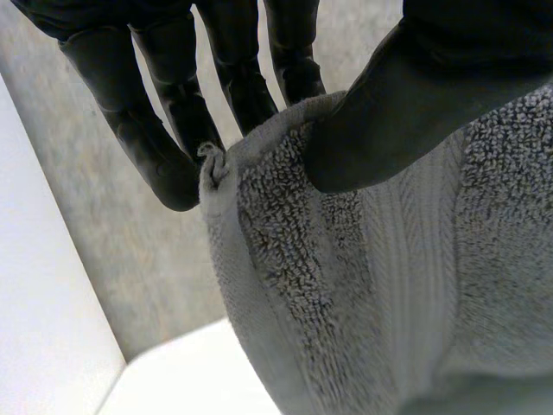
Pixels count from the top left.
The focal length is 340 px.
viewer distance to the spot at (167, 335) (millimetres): 683
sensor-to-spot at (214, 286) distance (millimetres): 693
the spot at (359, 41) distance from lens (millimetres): 710
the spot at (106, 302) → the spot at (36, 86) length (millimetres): 429
